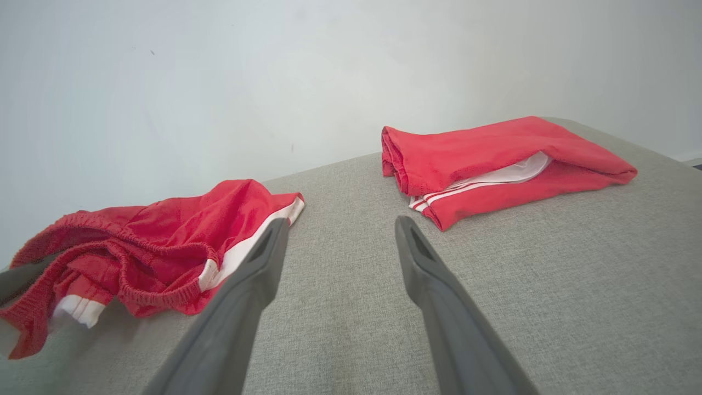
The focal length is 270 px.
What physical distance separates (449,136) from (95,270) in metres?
0.387

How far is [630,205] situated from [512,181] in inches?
3.62

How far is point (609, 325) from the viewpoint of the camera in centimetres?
15.0

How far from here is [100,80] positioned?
19.92 inches

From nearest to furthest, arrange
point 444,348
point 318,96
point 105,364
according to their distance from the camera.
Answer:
1. point 444,348
2. point 105,364
3. point 318,96

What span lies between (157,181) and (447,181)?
650 mm

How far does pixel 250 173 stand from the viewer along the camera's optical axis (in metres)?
0.613

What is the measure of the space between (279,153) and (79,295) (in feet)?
1.478

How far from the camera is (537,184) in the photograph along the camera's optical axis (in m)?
0.241

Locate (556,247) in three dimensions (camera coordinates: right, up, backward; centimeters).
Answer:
(15.2, -2.3, -19.8)

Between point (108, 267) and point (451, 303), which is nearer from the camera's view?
point (451, 303)

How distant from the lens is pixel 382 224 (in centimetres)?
26.1

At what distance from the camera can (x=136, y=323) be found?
8.99 inches

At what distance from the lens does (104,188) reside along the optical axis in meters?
0.615

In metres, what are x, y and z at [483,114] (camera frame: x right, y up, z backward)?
(0.280, 0.219, -0.571)

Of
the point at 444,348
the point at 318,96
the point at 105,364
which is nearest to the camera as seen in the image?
the point at 444,348

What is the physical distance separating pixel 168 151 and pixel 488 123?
69.7cm

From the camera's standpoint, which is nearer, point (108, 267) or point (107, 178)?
point (108, 267)

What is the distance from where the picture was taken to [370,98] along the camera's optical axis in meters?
0.548

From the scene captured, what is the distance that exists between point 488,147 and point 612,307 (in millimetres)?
168

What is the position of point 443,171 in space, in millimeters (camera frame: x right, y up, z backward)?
(89, 45, -263)

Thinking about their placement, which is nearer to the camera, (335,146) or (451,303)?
(451,303)

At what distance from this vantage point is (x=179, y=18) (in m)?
0.464
